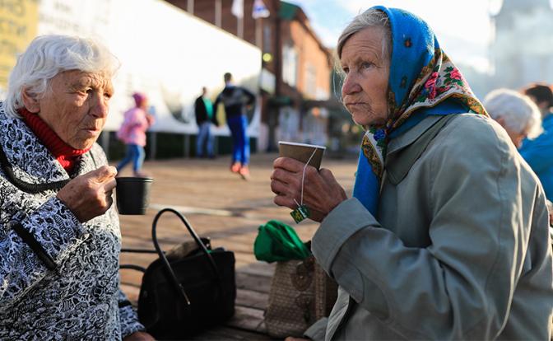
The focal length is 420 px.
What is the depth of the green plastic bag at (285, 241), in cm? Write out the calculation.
Edges: (253, 248), (310, 248)
True size ≈ 31.3 cm
Size in pixels = 310 − 253 = 57 px
Depth = focal length × true size / size in pixels = 420 × 31.3 / 57 = 230.6 cm
